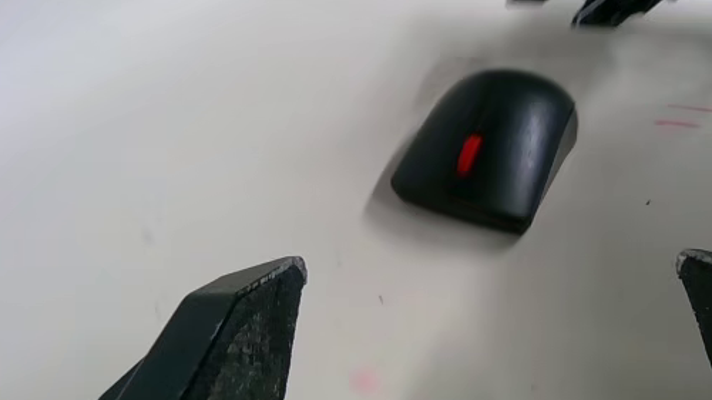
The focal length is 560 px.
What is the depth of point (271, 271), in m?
0.09
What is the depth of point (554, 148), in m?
0.23
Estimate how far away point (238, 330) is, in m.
0.07
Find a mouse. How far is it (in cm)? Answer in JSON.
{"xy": [483, 160], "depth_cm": 21.4}
